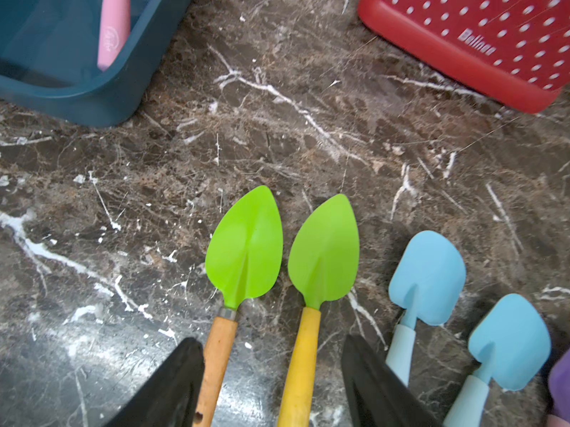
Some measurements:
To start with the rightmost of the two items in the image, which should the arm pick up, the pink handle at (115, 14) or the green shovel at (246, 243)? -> the green shovel
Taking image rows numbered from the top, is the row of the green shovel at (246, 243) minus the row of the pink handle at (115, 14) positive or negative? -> positive
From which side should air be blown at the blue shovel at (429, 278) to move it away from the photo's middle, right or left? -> left
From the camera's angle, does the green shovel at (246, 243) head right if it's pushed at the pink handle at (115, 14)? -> no
